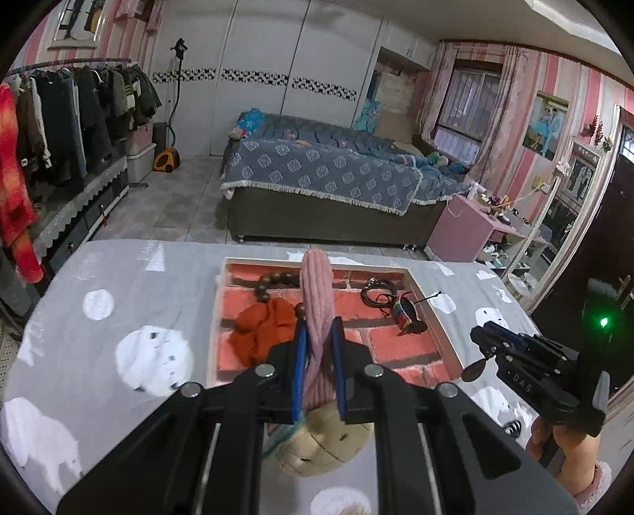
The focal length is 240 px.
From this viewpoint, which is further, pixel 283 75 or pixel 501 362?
pixel 283 75

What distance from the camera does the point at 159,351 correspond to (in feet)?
0.791

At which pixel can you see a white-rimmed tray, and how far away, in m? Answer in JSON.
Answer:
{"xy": [411, 357], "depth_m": 0.324}

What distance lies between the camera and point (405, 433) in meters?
0.046

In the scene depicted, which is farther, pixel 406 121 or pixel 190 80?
pixel 406 121

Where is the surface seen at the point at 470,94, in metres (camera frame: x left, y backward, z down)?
(-2.073, -2.234, -2.246)

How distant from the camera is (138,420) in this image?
16.6 centimetres

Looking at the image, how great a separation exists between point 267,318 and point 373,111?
11.862ft

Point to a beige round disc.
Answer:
(321, 444)

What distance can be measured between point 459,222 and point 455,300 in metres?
1.550

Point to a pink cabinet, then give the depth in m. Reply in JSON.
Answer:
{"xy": [464, 226], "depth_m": 1.649}

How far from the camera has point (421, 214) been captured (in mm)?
1828

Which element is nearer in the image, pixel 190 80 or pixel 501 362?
pixel 501 362

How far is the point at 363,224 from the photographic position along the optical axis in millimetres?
1771

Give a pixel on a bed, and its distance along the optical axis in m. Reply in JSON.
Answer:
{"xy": [325, 174], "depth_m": 1.451}

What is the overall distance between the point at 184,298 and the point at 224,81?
128.36 inches

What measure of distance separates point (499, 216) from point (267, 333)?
2.119 m

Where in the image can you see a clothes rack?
(60, 119)

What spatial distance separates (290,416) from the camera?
0.199 ft

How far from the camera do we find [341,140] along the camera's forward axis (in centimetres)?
264.9

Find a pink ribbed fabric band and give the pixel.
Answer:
[315,285]

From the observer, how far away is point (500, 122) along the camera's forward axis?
1.637 metres

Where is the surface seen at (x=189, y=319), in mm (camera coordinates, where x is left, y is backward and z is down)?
(175, -293, 81)
